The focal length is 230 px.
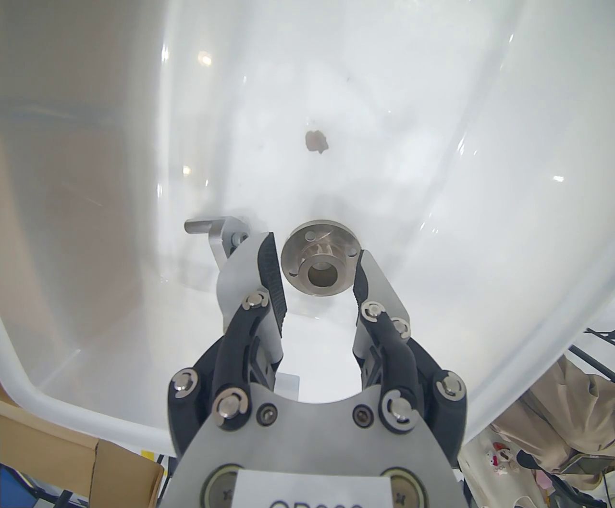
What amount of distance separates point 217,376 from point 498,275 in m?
0.193

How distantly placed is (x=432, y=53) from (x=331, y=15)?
0.052 meters

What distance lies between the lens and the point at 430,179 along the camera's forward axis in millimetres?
133

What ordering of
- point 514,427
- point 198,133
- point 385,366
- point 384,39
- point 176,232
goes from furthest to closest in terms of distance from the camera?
1. point 514,427
2. point 176,232
3. point 198,133
4. point 384,39
5. point 385,366

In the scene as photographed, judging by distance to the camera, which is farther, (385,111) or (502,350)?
(502,350)

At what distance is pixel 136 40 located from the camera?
0.317 ft

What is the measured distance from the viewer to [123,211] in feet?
0.418

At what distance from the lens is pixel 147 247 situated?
148mm

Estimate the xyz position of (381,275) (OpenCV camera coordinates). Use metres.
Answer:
(0.037, 0.009, 0.109)

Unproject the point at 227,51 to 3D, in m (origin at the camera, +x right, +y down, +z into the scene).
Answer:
(-0.037, -0.100, 0.107)

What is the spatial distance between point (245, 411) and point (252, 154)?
0.121 m

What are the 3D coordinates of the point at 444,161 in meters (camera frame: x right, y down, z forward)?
(0.080, -0.054, 0.128)

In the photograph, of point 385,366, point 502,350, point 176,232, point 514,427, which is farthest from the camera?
point 514,427

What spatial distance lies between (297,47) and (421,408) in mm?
155

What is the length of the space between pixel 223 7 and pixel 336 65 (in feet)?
0.193

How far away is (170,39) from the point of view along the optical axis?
0.335 ft

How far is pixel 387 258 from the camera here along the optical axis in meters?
0.157

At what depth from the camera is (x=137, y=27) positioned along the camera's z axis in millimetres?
94

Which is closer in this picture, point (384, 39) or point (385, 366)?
point (385, 366)

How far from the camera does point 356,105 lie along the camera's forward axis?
0.117 m

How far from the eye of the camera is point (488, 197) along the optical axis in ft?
0.447

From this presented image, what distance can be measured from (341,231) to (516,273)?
13.7 centimetres

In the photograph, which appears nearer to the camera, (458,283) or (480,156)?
(480,156)
